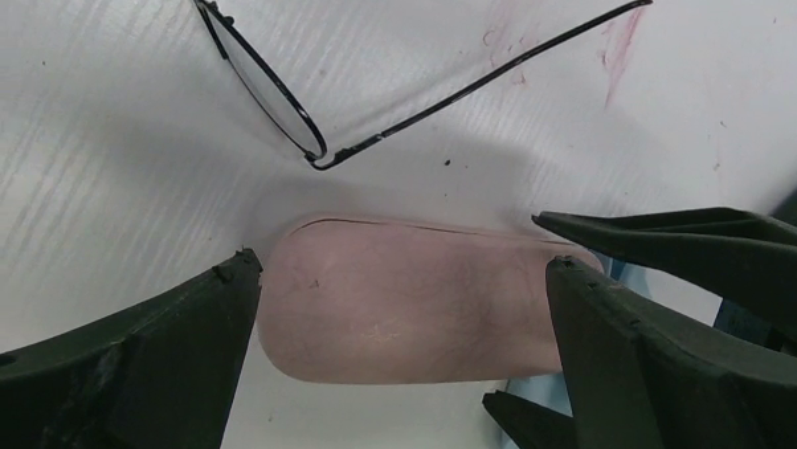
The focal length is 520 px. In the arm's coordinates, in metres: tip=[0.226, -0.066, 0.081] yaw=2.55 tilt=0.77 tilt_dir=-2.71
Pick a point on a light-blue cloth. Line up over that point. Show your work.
Light-blue cloth: at (546, 391)
Where the gripper would land: (354, 229)
Gap right in the picture ≈ 0.110 m
Gap up in the picture ≈ -0.109 m
Picture right, in the arm's axes = (cos(yaw), sin(yaw)) = (cos(2.55), sin(2.55)) = (-0.830, 0.558)
Picture up, in the arm's axes = (-sin(yaw), cos(yaw)) = (-0.558, -0.830)
Move = gap right · picture right + gap up · picture up = 0.110 · (-0.830, 0.558) + (-0.109) · (-0.558, -0.830) = (-0.030, 0.152) m
Target = tip + move = (0.226, -0.066) + (-0.030, 0.152) = (0.196, 0.086) m
Length of the move = √((-0.030)² + 0.152²) = 0.155 m
Already lined up (within 0.02 m)? 0.155 ≥ 0.02, so no
